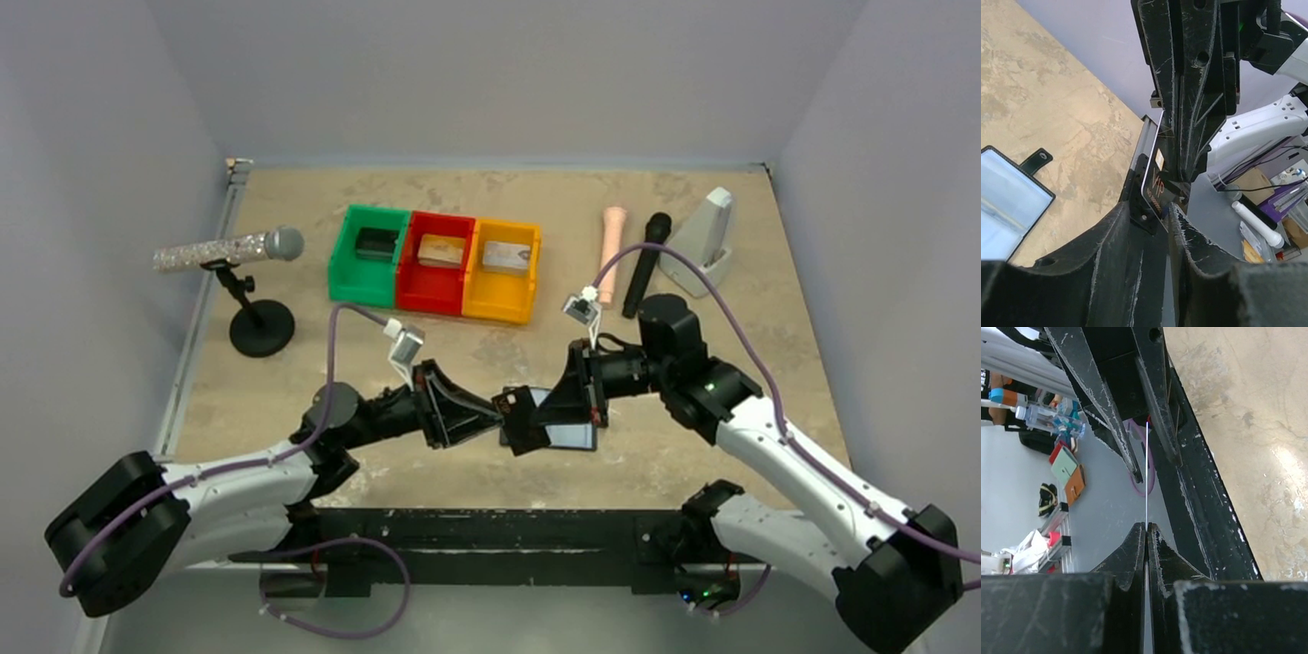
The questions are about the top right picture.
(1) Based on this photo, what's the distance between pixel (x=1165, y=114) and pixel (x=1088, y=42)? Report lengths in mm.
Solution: 573 millimetres.
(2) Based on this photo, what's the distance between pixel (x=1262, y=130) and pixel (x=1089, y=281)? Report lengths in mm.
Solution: 431 millimetres.
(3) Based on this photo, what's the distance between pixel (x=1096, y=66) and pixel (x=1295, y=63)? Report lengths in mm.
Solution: 500 millimetres.
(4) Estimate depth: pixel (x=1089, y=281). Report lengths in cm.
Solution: 6.5 centimetres.
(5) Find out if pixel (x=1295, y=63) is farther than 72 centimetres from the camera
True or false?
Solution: False.
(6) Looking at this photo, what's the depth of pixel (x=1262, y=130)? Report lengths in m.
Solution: 0.431 metres.
